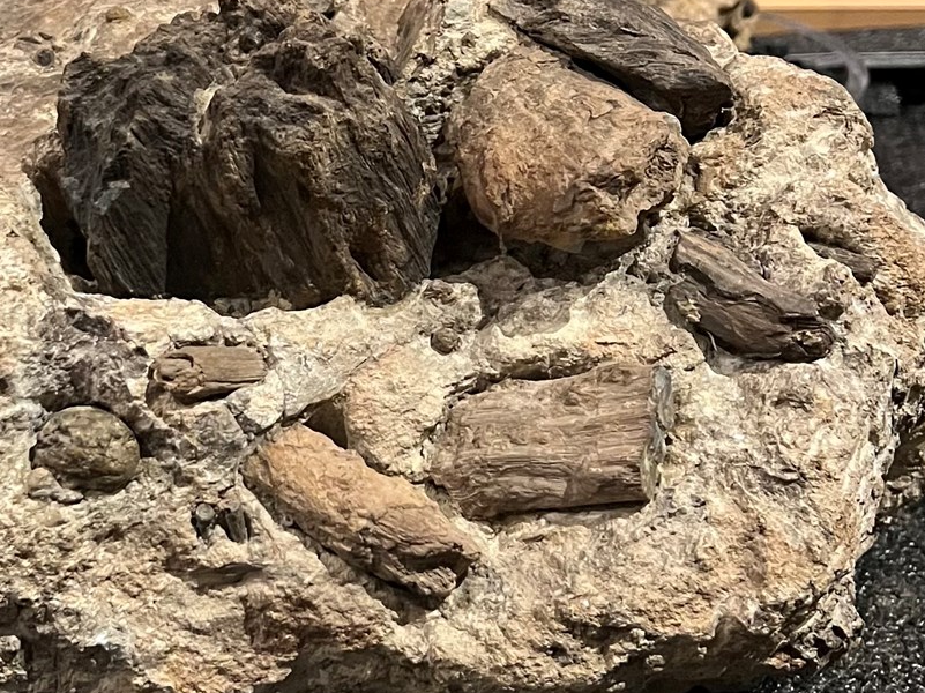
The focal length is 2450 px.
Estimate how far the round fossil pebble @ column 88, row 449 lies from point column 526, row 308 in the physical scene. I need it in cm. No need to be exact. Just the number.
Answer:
14
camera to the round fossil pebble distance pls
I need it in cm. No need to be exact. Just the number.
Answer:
66
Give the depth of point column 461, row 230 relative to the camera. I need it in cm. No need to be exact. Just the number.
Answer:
74
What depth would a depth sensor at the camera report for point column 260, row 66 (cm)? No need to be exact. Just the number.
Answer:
70
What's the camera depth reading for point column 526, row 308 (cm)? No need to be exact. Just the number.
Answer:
71
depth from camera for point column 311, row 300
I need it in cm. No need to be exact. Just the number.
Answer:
71
